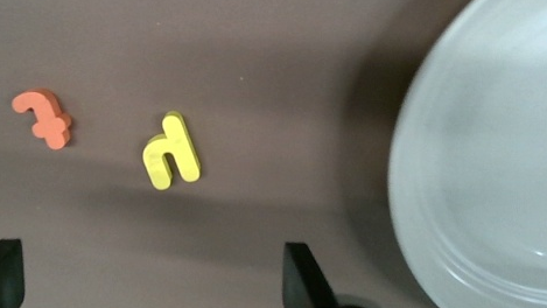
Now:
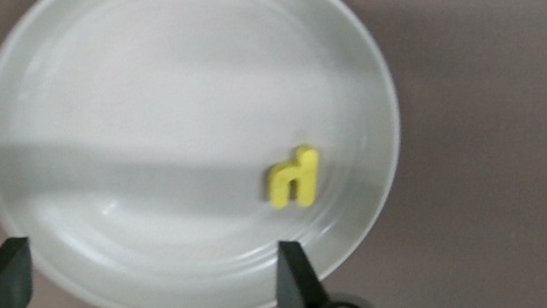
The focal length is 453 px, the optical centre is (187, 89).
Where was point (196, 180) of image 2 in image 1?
out of view
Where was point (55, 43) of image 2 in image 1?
[494, 12]
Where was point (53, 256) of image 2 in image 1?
[419, 270]
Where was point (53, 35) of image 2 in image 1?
[500, 1]
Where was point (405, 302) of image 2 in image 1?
out of view
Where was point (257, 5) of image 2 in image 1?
out of view
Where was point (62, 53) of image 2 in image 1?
[492, 24]
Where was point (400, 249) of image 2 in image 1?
out of view
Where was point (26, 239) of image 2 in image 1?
on the gripper
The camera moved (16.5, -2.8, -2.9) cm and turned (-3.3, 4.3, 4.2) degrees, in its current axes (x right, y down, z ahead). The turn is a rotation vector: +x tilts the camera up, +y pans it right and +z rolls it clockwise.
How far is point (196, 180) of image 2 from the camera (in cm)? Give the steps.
In image 1: out of view, so can't triangulate
Depth by eye ≈ 24.3 cm
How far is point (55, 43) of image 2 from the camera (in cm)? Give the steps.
In image 1: (494, 12)
Lens distortion: small
Corrected for the turn = (494, 12) rotated by (3.3, -4.3, -4.2) degrees = (443, -31)
Disparity in x = 443 − 55 = 388 px
Pixels from centre = 443 − 187 = 256 px
Depth = (focal length × move right − pixels from centre × move ahead) ÷ disparity = (453 × 16.5 − 256 × (-2.9)) ÷ 388 = (7474.5 − (-742.4)) ÷ 388 = 8216.9 ÷ 388 = 21.2 cm
